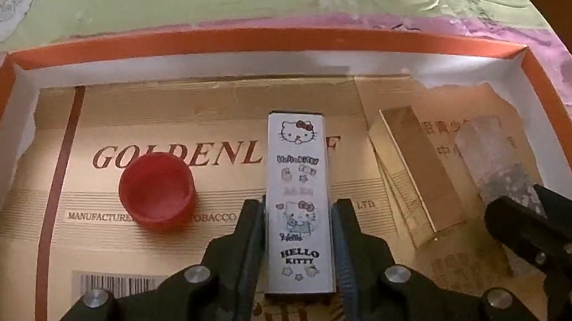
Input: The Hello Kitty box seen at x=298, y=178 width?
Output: 0.024 m
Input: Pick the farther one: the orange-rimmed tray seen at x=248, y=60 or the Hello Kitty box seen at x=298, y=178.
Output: the orange-rimmed tray
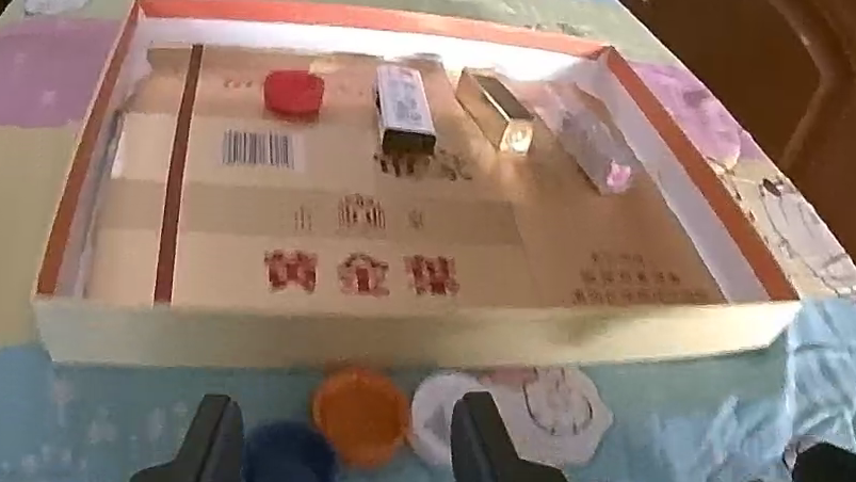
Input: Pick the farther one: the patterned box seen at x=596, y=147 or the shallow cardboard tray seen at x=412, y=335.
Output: the patterned box
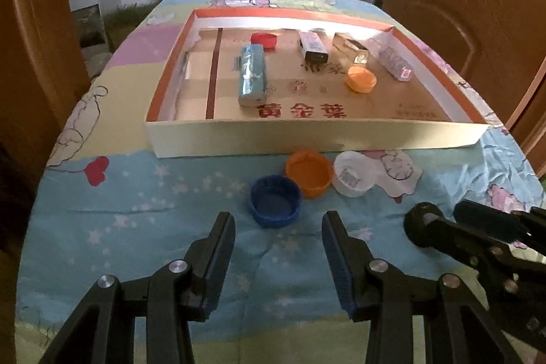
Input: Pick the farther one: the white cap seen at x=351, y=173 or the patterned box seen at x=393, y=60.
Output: the patterned box
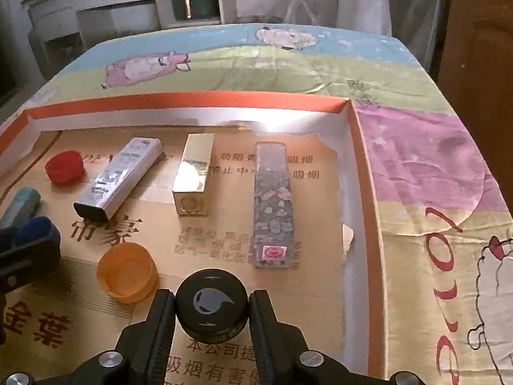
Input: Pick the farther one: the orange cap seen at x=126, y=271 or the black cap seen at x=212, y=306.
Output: the orange cap
